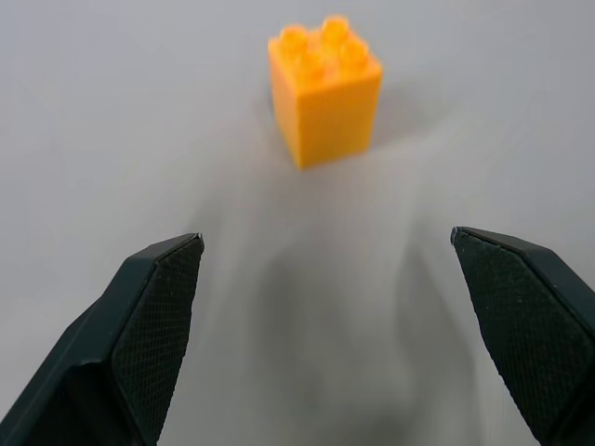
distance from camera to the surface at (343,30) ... 13 cm
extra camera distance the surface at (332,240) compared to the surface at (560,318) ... 7 cm
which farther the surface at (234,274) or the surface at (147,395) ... the surface at (234,274)
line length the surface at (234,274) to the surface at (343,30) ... 9 cm
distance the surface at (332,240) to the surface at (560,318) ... 8 cm
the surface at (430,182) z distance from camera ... 15 cm
